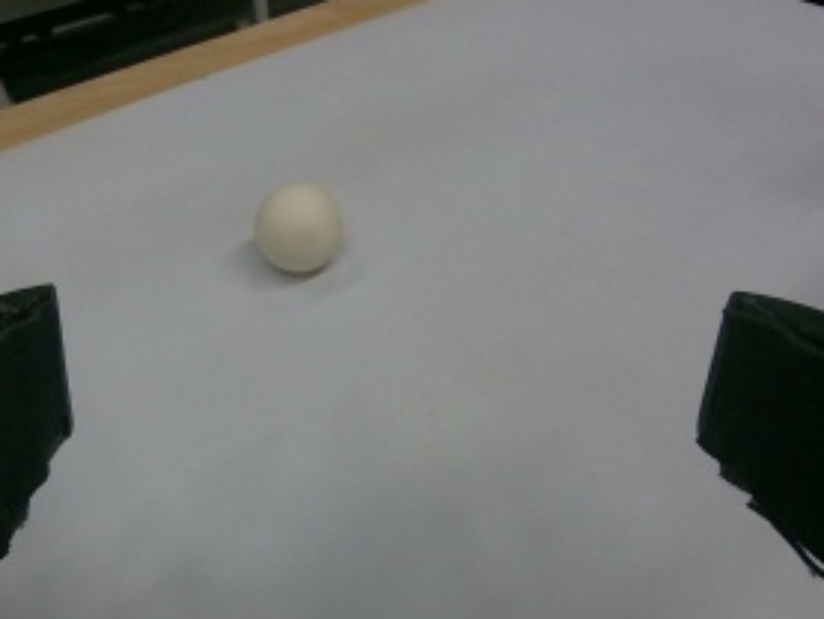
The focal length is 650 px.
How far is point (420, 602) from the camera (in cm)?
19.3
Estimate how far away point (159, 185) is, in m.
0.352
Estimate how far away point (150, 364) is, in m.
0.264
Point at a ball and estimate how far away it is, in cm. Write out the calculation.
Pixel: (298, 227)
Edge pixels: (298, 183), (298, 275)
Span in pixels = 275 - 183 = 92 px
Physical span ≈ 4.0 cm
Depth = focal length × physical span / span in pixels = 650 × 4.0 / 92 = 28.3 cm
